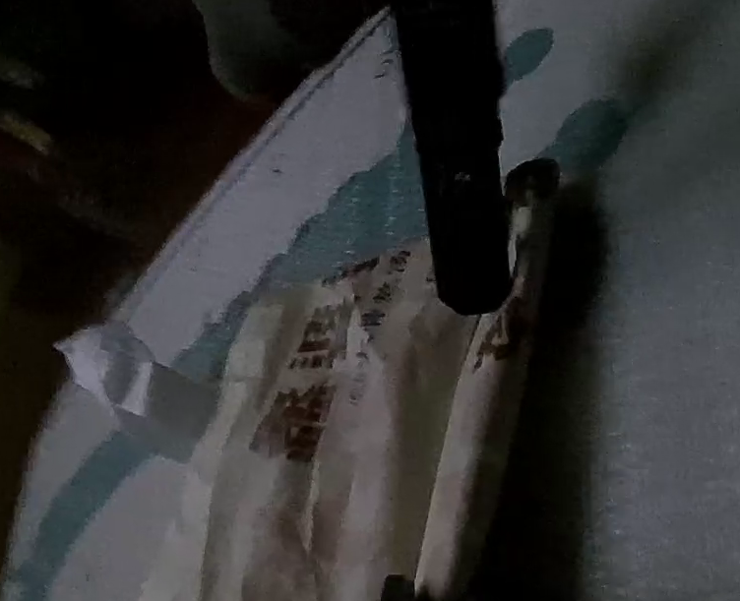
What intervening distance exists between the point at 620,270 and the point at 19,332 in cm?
168.3

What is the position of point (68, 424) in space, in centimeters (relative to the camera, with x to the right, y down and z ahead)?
(-31.9, 12.0, 72.0)

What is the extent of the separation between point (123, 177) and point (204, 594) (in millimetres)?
1140

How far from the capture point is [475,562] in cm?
14.9

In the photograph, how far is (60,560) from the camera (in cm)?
54.7

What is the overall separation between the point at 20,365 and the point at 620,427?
165.8 cm

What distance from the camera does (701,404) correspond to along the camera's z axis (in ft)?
0.45

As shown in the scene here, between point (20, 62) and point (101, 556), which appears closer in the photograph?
point (101, 556)

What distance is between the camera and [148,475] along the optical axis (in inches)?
16.25

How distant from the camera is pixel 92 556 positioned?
46.0cm

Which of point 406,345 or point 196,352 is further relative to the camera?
point 196,352

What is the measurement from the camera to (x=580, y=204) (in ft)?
0.64

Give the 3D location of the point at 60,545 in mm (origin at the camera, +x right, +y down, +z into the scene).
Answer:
(-270, 199, 566)

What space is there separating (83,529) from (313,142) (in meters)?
0.34

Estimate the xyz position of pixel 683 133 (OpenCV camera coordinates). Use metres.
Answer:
(0.078, -0.045, 0.173)

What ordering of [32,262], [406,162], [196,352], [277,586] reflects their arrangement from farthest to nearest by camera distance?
1. [32,262]
2. [196,352]
3. [406,162]
4. [277,586]

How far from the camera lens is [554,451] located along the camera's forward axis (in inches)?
6.47

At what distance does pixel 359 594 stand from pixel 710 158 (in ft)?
0.45

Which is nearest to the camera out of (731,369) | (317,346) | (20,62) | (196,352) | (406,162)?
(731,369)

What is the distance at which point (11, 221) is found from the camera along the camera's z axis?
1583 millimetres

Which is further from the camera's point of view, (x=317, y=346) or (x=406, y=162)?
(x=406, y=162)

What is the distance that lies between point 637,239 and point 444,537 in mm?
85

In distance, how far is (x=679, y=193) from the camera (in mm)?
166
